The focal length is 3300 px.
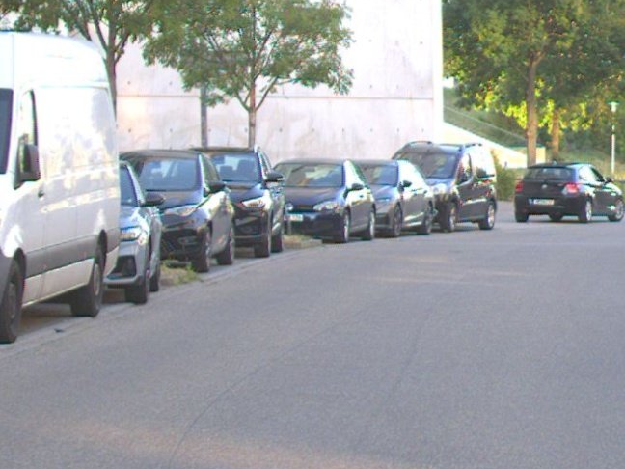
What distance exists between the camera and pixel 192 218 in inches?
1422

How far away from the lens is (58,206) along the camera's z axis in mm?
27140

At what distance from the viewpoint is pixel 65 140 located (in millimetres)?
27730

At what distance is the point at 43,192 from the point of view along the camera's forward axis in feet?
87.5

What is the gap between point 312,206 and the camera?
56956 mm

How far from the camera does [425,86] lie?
76492mm

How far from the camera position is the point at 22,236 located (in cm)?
2604

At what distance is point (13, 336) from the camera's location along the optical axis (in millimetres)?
27381
